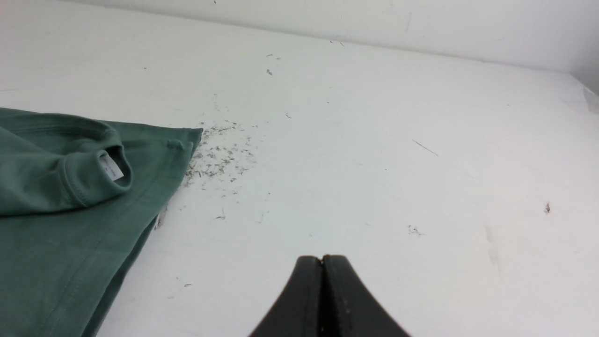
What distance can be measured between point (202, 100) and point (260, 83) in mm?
98

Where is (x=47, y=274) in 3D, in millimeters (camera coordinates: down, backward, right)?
(57, -248, -152)

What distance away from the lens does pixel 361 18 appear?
29.85 inches

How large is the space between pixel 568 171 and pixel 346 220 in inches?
11.72

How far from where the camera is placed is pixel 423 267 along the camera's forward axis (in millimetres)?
329

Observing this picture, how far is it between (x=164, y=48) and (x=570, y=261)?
1.885 ft

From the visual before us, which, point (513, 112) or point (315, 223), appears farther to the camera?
point (513, 112)

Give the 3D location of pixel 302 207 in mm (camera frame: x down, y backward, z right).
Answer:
(27, -370, -5)

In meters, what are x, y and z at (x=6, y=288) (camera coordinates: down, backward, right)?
(0.063, -0.238, -0.170)

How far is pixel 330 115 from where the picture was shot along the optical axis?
526mm

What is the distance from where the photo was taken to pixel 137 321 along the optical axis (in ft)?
0.849

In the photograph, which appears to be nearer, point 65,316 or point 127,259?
point 65,316

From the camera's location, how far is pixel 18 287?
239mm

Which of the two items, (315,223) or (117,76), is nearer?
(315,223)

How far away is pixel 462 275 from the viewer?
329 millimetres

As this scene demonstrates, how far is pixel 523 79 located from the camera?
74.1 cm

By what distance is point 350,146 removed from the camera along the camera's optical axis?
470 mm

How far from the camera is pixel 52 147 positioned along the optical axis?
0.368 meters

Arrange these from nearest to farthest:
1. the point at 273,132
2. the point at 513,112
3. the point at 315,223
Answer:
the point at 315,223 < the point at 273,132 < the point at 513,112

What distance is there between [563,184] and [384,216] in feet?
0.750

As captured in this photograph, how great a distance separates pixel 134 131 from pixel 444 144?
343 millimetres

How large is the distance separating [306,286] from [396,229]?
0.279 meters

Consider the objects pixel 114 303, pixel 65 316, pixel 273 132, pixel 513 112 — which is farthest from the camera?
pixel 513 112
